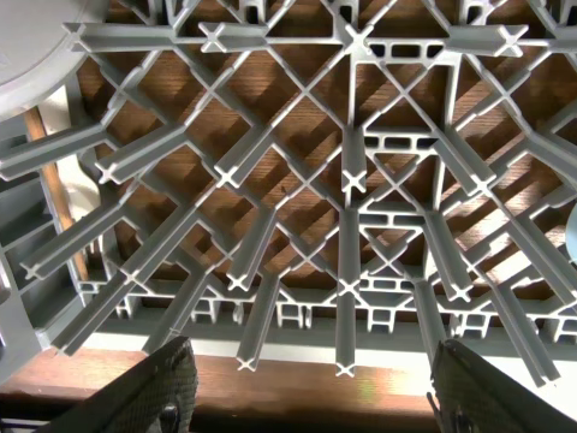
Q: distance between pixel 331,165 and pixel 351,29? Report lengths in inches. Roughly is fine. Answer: ~3 inches
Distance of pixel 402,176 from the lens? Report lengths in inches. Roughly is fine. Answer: ~9 inches
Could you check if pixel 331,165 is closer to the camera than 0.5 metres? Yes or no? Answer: yes
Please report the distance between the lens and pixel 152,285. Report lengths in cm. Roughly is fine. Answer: ~30 centimetres
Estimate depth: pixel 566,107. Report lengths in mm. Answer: ~210 millimetres
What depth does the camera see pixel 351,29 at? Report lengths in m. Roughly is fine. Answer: ~0.20 metres
